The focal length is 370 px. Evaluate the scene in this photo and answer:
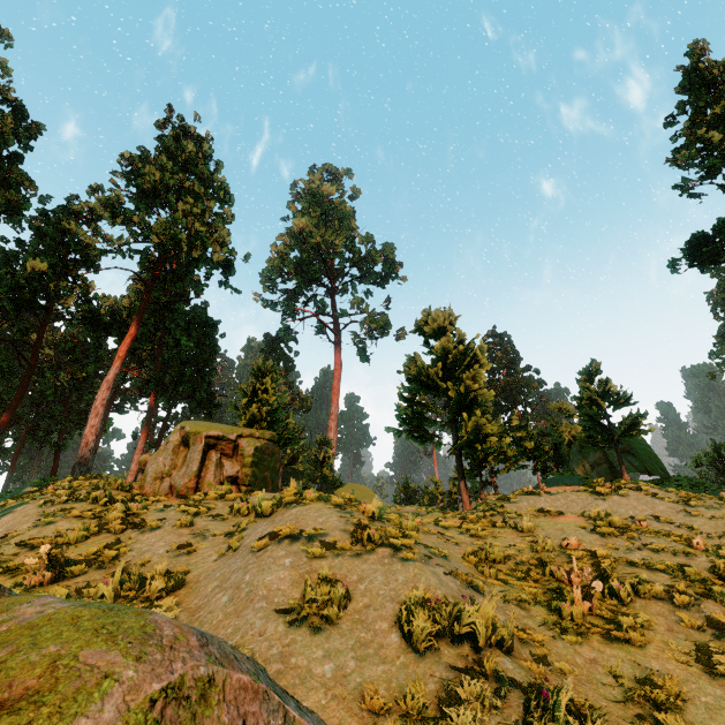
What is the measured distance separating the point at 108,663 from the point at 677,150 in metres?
30.1

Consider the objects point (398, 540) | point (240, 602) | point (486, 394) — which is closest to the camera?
point (240, 602)

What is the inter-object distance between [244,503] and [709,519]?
569 inches

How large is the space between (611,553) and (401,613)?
5958 mm

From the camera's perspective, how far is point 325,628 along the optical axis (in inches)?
187

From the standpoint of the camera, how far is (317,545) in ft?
21.6

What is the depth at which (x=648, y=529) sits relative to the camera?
10434 millimetres

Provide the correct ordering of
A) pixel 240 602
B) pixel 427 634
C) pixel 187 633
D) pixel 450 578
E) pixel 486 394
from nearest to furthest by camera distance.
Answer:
pixel 187 633, pixel 427 634, pixel 240 602, pixel 450 578, pixel 486 394

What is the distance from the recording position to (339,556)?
632cm

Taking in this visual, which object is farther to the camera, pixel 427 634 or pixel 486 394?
pixel 486 394

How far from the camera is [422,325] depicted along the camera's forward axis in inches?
816

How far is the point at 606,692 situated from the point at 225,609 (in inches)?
196

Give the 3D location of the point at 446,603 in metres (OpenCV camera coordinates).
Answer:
(1.17, 3.36, 5.18)

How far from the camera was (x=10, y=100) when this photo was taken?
27843 millimetres

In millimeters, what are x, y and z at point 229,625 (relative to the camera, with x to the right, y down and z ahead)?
(-1754, 3477, 4903)

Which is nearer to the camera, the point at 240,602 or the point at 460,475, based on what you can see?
the point at 240,602

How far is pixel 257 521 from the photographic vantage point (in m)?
8.32

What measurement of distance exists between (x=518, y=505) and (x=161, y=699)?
13.1 metres

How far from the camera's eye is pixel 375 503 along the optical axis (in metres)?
8.52

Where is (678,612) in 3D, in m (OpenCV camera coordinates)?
(5.29, 4.19, 6.24)

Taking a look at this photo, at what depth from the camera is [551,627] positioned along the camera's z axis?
559 cm

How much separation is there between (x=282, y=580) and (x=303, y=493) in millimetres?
3081

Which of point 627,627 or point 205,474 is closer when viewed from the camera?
point 627,627
